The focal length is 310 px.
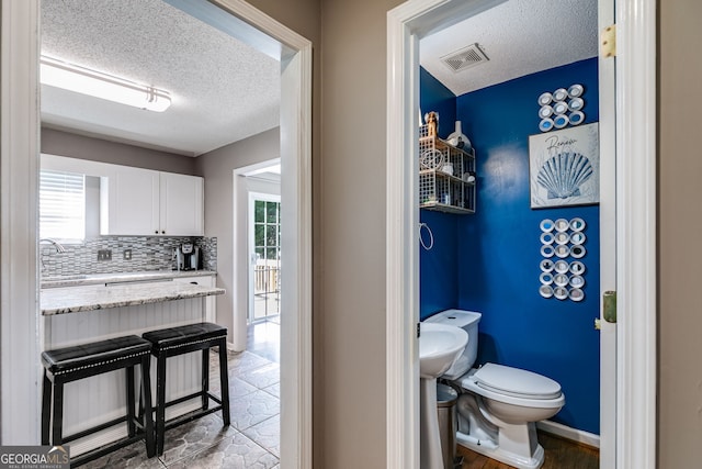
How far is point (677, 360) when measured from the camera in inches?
26.2

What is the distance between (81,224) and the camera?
11.3 feet

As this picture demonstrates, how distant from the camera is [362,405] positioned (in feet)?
3.99

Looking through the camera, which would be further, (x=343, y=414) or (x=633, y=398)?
(x=343, y=414)

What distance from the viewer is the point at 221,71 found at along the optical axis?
7.11 feet

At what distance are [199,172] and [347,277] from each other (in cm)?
377

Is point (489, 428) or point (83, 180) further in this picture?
point (83, 180)

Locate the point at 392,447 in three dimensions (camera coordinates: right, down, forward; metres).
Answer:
(0.15, 0.75, 1.11)

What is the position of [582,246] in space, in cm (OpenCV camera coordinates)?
(151, 8, 205)

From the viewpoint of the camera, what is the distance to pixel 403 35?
110 cm

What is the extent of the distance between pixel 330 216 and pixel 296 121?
42cm

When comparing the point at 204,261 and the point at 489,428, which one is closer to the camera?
the point at 489,428

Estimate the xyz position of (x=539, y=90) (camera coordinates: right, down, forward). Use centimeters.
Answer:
(133, -101, 222)

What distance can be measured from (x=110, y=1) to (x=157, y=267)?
10.5 ft

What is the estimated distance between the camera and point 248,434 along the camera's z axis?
2094 mm

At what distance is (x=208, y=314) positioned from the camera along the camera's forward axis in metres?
3.79

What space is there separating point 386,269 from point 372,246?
4.4 inches

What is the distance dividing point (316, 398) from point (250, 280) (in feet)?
12.2

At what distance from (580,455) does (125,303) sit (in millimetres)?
2882

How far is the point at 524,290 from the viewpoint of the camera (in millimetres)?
2273

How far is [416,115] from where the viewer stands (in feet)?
3.77

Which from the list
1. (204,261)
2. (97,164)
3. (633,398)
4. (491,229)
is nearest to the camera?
(633,398)

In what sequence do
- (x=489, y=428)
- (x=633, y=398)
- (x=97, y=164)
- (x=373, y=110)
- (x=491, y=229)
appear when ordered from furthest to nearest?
(x=97, y=164) → (x=491, y=229) → (x=489, y=428) → (x=373, y=110) → (x=633, y=398)
